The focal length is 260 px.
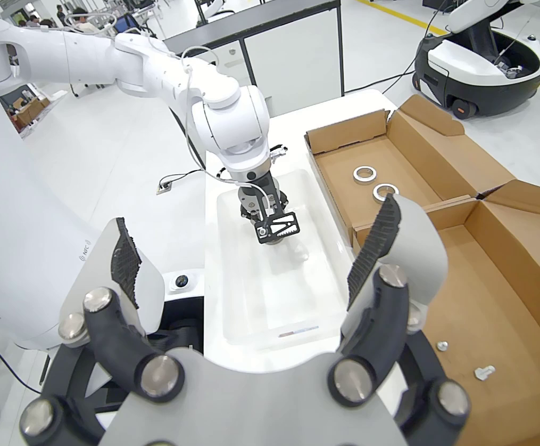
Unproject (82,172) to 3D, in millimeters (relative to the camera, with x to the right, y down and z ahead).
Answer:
(-1850, -486, 2389)

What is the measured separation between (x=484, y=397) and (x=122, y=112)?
385.1 centimetres

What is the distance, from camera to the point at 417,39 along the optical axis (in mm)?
2341

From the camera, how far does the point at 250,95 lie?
33.6 cm

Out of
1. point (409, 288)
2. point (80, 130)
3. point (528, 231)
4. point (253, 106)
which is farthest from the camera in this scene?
point (80, 130)

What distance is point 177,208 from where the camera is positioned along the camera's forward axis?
170.3cm

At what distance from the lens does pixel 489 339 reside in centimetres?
35.7

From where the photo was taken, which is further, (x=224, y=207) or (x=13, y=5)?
(x=13, y=5)

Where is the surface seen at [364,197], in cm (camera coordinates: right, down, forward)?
(20.2, -5.5, 55.7)

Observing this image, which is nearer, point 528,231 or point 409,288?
point 409,288

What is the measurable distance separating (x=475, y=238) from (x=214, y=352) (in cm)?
49.0

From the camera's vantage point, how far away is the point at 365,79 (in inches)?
84.11

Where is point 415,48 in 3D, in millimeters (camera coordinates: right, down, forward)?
(1377, -1644, 2252)

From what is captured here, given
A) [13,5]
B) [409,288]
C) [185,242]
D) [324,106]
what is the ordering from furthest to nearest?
[13,5]
[185,242]
[324,106]
[409,288]

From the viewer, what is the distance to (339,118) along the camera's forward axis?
2.455 feet

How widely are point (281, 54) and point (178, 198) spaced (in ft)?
3.89

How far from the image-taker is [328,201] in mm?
559

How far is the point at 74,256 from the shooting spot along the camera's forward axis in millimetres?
394

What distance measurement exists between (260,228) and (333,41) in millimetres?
893

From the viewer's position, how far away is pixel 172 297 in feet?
2.90

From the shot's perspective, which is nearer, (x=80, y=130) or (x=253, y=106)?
(x=253, y=106)

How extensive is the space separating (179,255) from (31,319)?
112.0 centimetres

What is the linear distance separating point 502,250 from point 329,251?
0.901 ft
